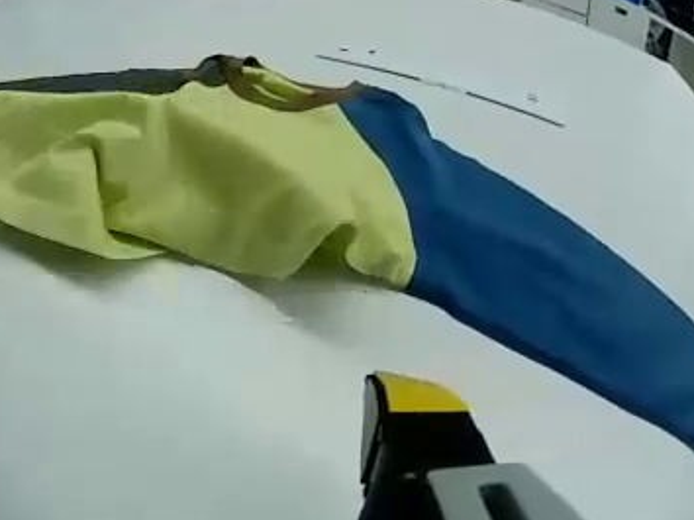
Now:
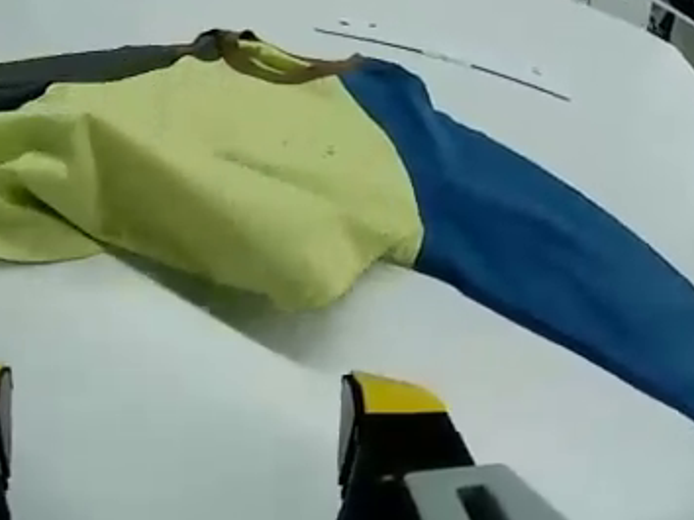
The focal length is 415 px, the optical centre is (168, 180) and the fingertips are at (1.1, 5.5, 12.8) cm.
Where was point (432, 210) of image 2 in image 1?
[425, 237]
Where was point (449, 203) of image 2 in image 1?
[443, 229]
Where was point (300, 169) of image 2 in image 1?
[301, 191]
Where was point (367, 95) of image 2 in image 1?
[366, 123]
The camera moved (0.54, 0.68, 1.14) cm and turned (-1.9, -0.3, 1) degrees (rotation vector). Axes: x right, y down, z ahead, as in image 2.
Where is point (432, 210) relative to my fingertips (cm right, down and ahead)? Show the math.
In image 1: (425, 237)
Lens distortion: too large to triangulate
Depth by eye ≈ 19.3 cm
Right of the camera ≈ 14.4 cm
Down from the camera ≈ 1.7 cm
From the fingertips = (right, down, depth) - fingertips = (14.4, 1.7, 19.3) - (1.1, 5.5, 12.8) = (13.3, -3.8, 6.5) cm
Is that point where the fingertips would close? no
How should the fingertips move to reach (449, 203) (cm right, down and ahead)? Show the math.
In image 1: (443, 229)
Lens distortion: too large to triangulate
Depth by eye ≈ 19.3 cm
Right of the camera ≈ 15.7 cm
Down from the camera ≈ 1.3 cm
From the fingertips = (right, down, depth) - fingertips = (15.7, 1.3, 19.3) - (1.1, 5.5, 12.8) = (14.6, -4.2, 6.5) cm
Is that point where the fingertips would close? no
